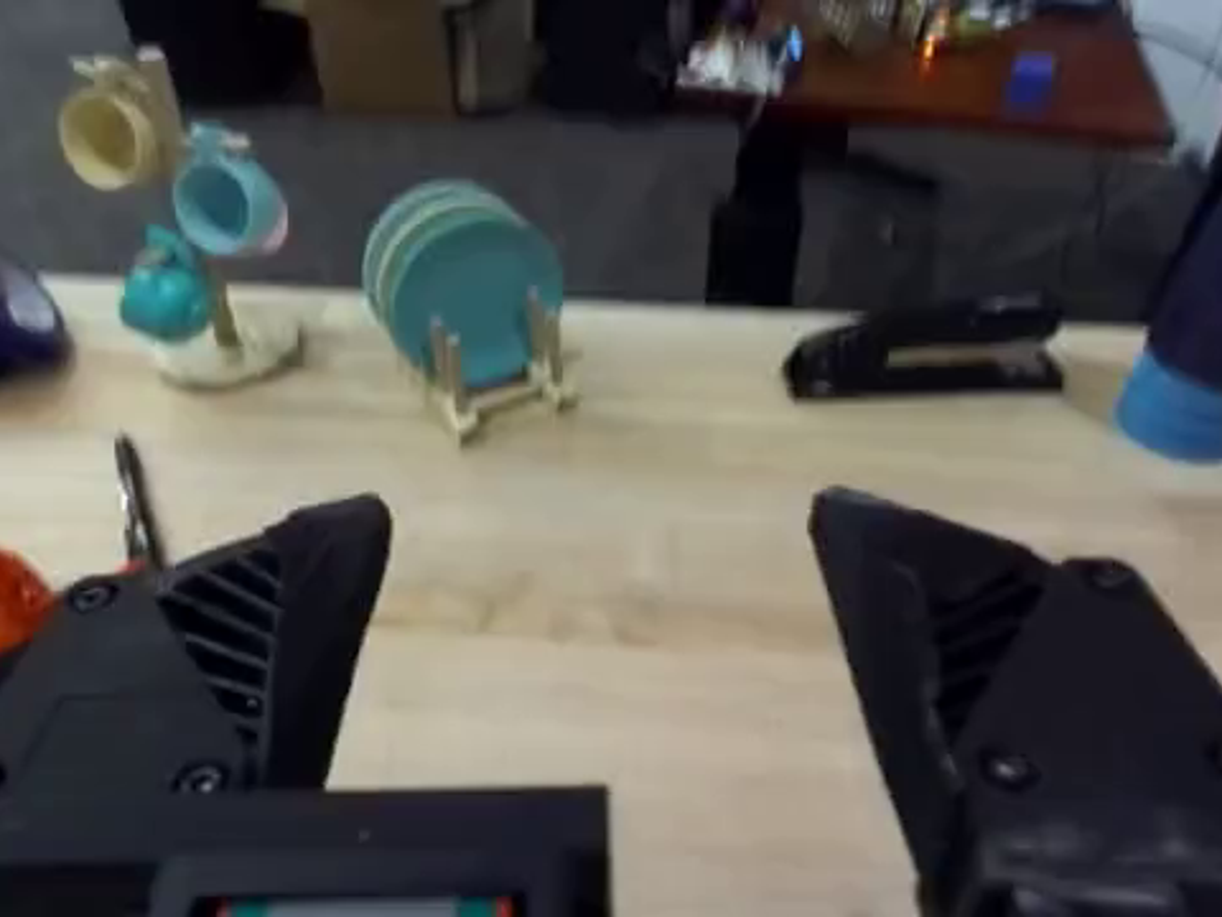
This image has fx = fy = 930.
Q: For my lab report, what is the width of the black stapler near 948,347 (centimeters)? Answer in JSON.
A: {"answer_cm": 5.5}
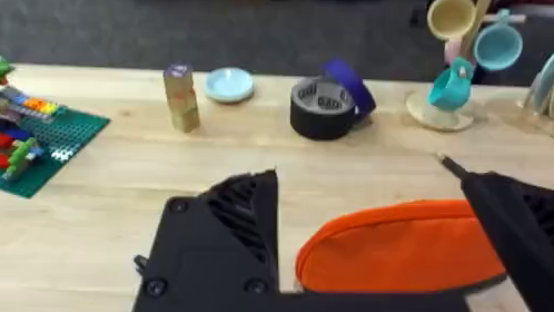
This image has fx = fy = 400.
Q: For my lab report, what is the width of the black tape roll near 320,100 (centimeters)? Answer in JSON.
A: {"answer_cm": 8.7}
